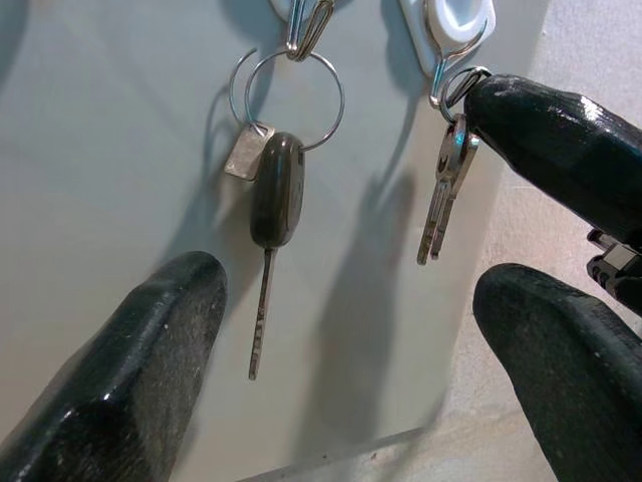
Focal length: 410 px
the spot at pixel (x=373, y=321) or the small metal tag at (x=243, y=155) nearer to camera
The small metal tag at (x=243, y=155).

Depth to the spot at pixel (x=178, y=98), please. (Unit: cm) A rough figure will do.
12 centimeters.

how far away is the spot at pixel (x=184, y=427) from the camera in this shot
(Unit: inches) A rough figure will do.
3 inches.

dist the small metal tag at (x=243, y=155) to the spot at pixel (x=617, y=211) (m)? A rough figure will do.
0.11 meters.

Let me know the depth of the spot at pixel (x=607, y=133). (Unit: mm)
122 millimeters.

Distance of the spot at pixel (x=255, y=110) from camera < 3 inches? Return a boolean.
False

